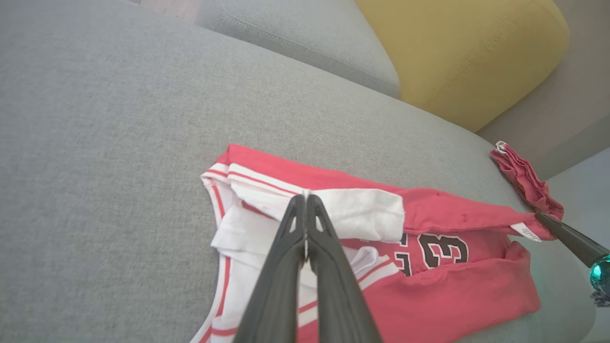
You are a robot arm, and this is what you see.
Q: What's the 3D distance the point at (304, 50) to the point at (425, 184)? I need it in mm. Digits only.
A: 410
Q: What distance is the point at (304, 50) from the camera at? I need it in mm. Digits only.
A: 536
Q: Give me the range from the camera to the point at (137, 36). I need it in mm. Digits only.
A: 262
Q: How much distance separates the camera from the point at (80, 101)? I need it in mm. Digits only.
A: 187
